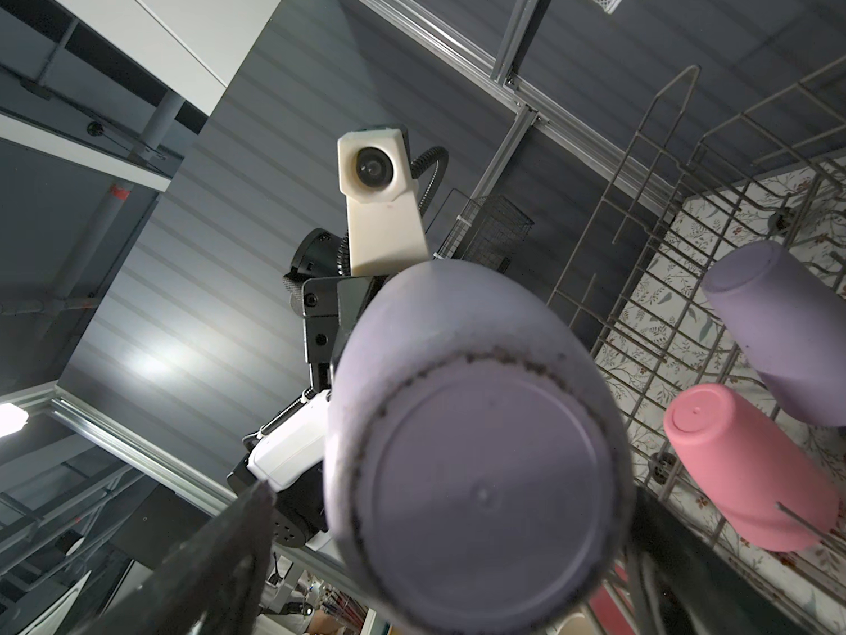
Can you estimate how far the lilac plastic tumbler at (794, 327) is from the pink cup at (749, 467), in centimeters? ~10.0 cm
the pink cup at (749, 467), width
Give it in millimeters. ~70 mm
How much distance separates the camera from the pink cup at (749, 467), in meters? ~0.269 m
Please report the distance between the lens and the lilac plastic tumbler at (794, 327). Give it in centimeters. ~27.4 cm
